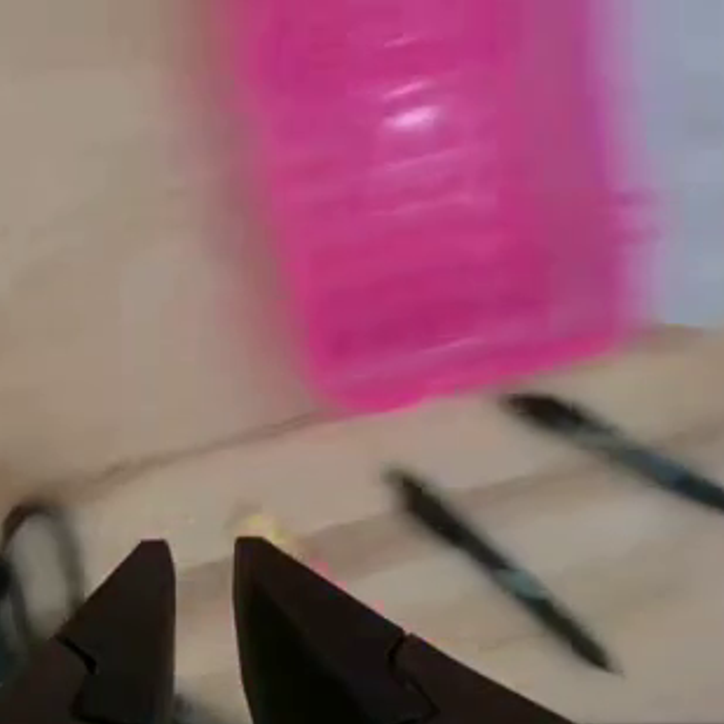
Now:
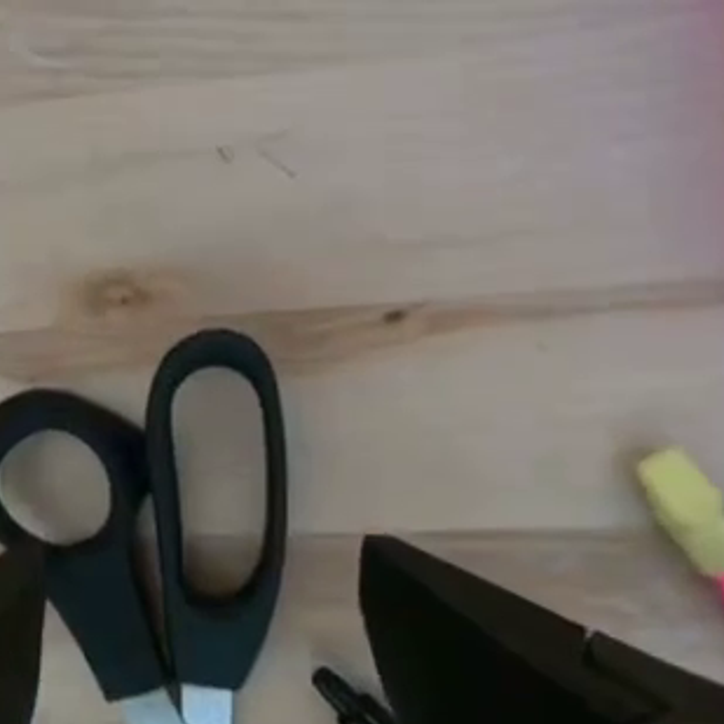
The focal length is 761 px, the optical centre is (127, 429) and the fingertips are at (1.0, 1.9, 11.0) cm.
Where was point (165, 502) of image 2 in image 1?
[18, 599]
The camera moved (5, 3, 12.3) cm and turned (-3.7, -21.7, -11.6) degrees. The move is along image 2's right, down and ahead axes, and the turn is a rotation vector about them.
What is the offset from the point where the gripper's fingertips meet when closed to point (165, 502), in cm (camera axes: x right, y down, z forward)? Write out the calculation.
In image 1: (18, 599)
Lens distortion: small
Corrected for the turn = (18, 599) rotated by (3.7, 21.7, 11.6) degrees = (281, 553)
Disparity in x = 281 - 165 = 116 px
Pixels from centre = 281 - 127 = 154 px
Depth = (focal length * move right - pixels from centre * move ahead) / disparity = (761 * 5 - 154 * 12.3) / 116 = (3805 - 1894.2) / 116 = 1910.8 / 116 = 16.5 cm
Right of the camera = (x - centre x) * depth / focal length = (165 - 127) * 16.5 / 761 = 0.8 cm
Down from the camera = (y - centre y) * depth / focal length = (502 - 429) * 16.5 / 761 = 1.6 cm
From the fingertips = (right, down, depth) - fingertips = (0.8, 1.6, 16.5) - (1.0, 1.9, 11.0) = (-0.2, -0.3, 5.5) cm
Would the fingertips close on that exact spot? no
